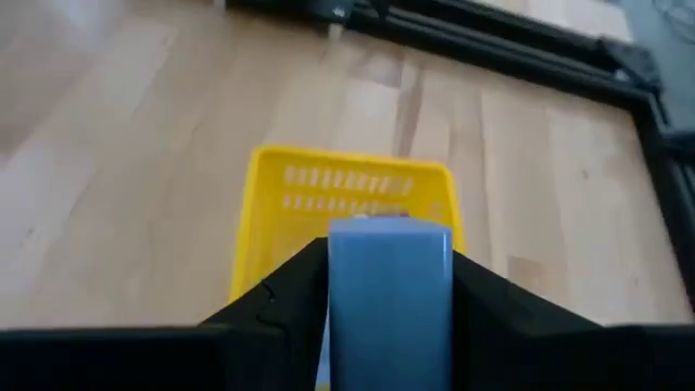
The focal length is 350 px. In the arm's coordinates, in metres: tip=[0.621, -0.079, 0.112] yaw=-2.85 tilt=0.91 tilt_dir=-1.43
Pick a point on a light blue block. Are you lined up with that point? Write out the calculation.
Light blue block: at (389, 251)
Going straight down, the gripper lands at: (328, 323)
Offset right in the image ≈ -0.008 m (measured in the arm's xy plane; from this camera angle, the point appears right of the landing spot)
Offset up in the image ≈ -0.011 m (measured in the arm's xy plane; from this camera angle, the point appears above the landing spot)
Image right, in the arm's axes = (cos(yaw), sin(yaw)) = (cos(-2.85), sin(-2.85)) = (-0.958, -0.287)
Image up, in the arm's axes = (-sin(yaw), cos(yaw)) = (0.287, -0.958)
Move = offset right × image right + offset up × image up = -0.008 × (-0.958, -0.287) + (-0.011) × (0.287, -0.958) = (0.005, 0.013) m
New position = tip + move = (0.621, -0.079) + (0.005, 0.013) = (0.626, -0.066) m
Distance to move = √(0.005² + 0.013²) = 0.014 m
Lined up (within 0.02 m)? 0.014 < 0.02, so yes
